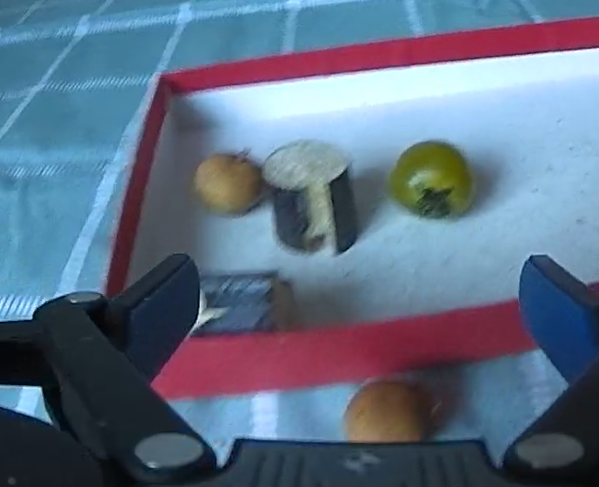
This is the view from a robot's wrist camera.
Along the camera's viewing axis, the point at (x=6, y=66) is 46.8 centimetres out.
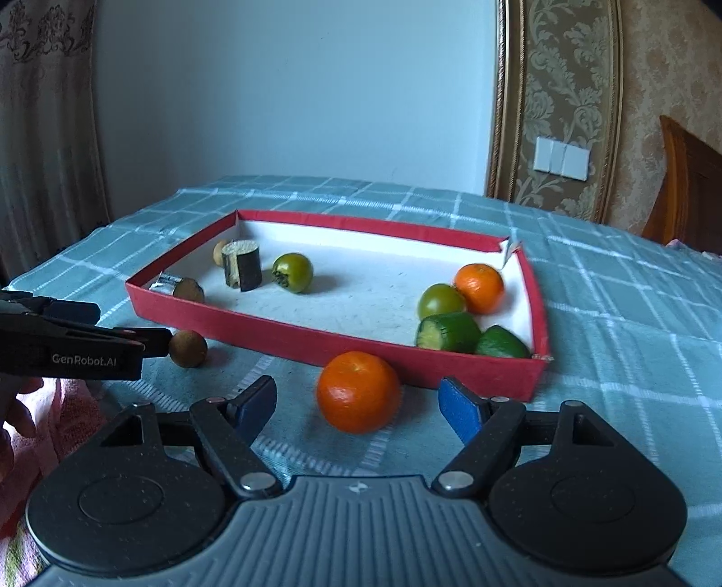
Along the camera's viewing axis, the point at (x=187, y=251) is 30.9 centimetres out.
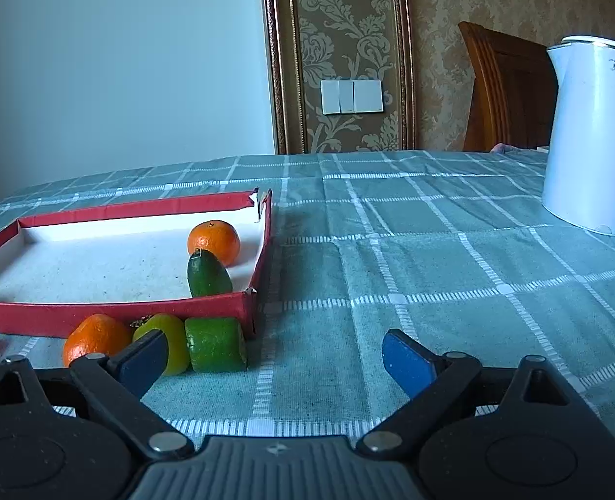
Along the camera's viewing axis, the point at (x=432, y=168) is 56.1 centimetres out.
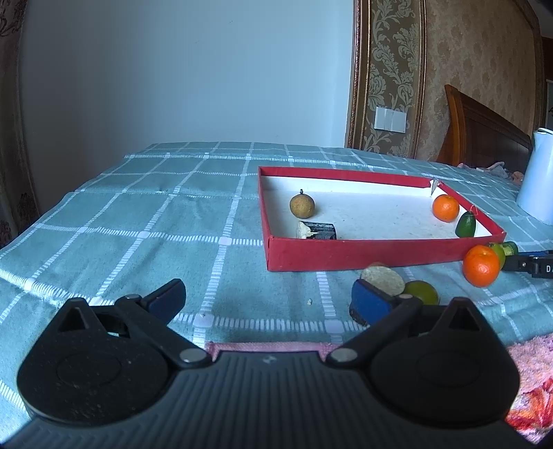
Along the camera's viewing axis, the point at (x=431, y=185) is 39.3 centimetres out.
